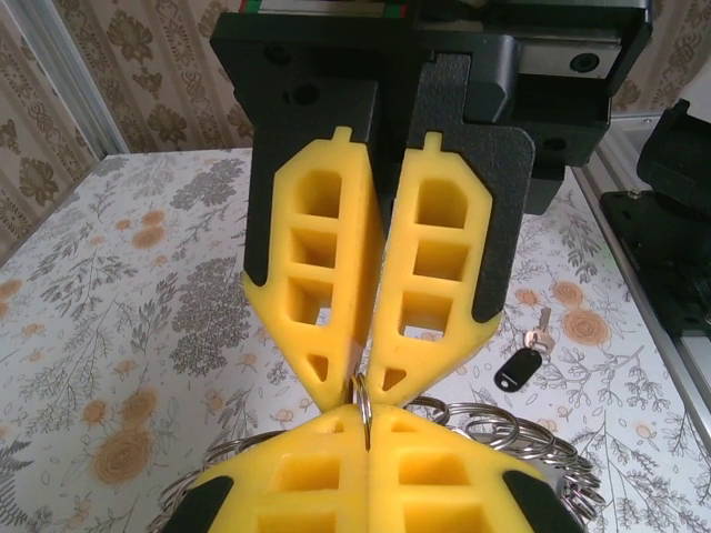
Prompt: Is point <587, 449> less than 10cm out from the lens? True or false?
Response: false

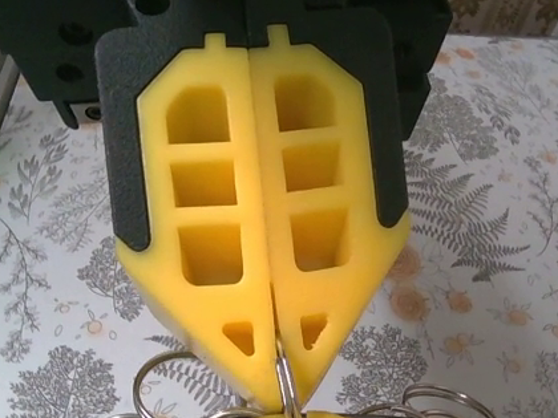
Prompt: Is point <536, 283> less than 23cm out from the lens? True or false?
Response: false

